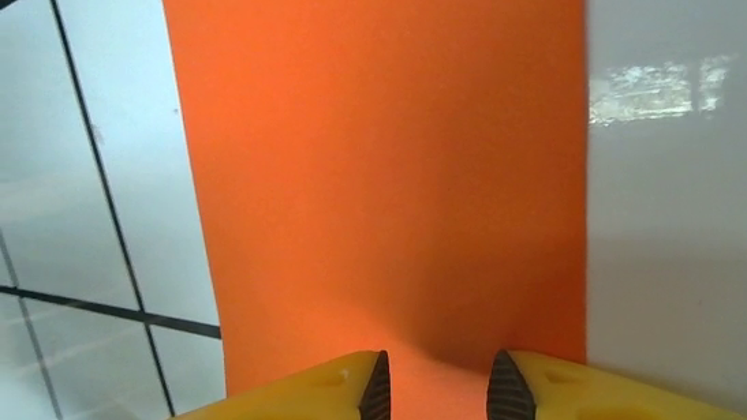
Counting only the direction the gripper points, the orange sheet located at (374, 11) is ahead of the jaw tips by 24 millimeters.
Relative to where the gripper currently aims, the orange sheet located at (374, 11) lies 12 millimeters left and 57 millimeters up.
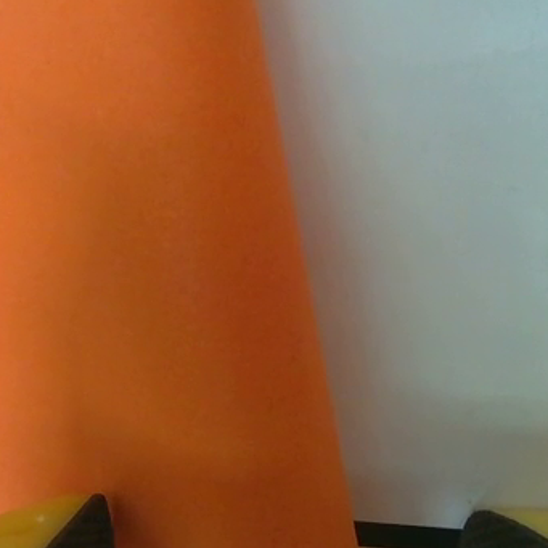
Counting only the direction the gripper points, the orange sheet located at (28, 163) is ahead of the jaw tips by 17 millimeters.
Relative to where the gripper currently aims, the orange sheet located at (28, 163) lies 37 millimeters left and 49 millimeters up.
